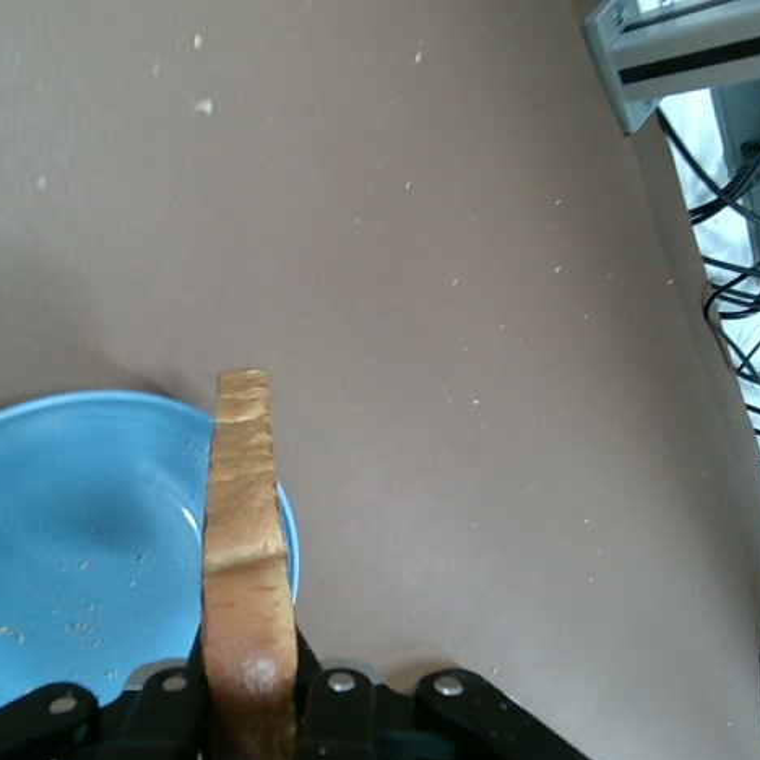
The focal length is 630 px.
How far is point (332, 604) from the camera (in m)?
0.37
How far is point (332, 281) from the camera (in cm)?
32.1
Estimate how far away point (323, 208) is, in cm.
31.0
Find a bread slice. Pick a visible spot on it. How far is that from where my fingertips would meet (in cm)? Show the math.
Where the fingertips would meet: pixel (251, 634), depth ≈ 16.4 cm
Bread slice: pixel (247, 600), depth ≈ 11.7 cm
Ahead = object depth - fingertip depth = 11.7 - 16.4 = -4.7 cm
Right of the fingertips ≈ 0.2 cm
Down from the fingertips ≈ -2.4 cm
Straight-line distance = √(ahead² + right² + down²) = √((-4.7)² + 0.2² + (-2.4)²) = 5.3 cm
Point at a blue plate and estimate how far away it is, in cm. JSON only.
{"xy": [28, 556], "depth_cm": 25.9}
